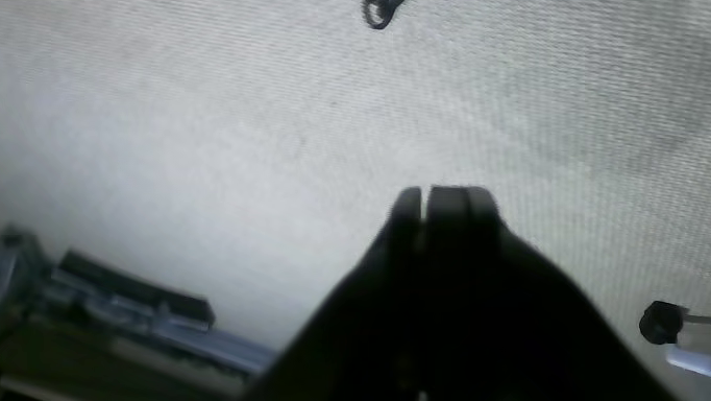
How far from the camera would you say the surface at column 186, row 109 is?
81.9 centimeters
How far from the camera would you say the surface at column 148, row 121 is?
86.8 centimeters
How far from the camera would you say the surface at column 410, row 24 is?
60.2 centimeters
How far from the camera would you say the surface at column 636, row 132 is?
60.0 centimeters
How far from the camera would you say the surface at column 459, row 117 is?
67.4 centimeters
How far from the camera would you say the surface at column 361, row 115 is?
72.2 centimeters
